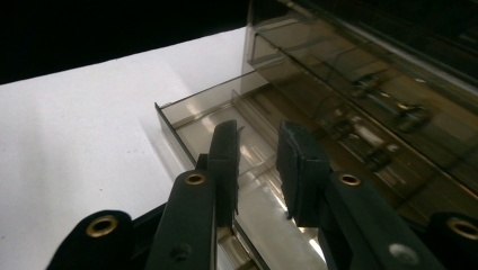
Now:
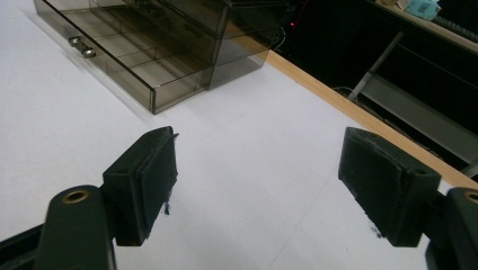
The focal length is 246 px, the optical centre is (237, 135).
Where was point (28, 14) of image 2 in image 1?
[151, 132]
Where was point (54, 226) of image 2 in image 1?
on the gripper
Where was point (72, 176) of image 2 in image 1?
out of view
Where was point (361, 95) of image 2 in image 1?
out of view
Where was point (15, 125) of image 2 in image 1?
out of view
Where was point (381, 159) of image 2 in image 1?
on the gripper
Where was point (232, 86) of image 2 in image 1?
out of view
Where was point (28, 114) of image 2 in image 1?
out of view
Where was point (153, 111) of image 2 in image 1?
out of view
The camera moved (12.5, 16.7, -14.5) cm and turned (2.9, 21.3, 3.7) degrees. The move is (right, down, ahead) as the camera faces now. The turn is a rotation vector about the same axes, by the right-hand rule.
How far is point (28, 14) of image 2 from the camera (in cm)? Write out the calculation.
In image 1: (151, 132)
Lens distortion: small
With the camera's turn undone = (151, 132) rotated by (-2.9, -21.3, -3.7) degrees = (27, 156)
Shift in y = 156 - 14 = 142 px
Pixels from centre = 156 - 135 = 21 px
Depth = (focal length * move down - pixels from centre * move ahead) / shift = (246 * 16.7 - 21 * (-14.5)) / 142 = (4108.2 - (-304.5)) / 142 = 4412.7 / 142 = 31.1 cm
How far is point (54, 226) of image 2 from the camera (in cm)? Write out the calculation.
In image 1: it moves with the camera, so can't triangulate
Depth ~ 5.4 cm
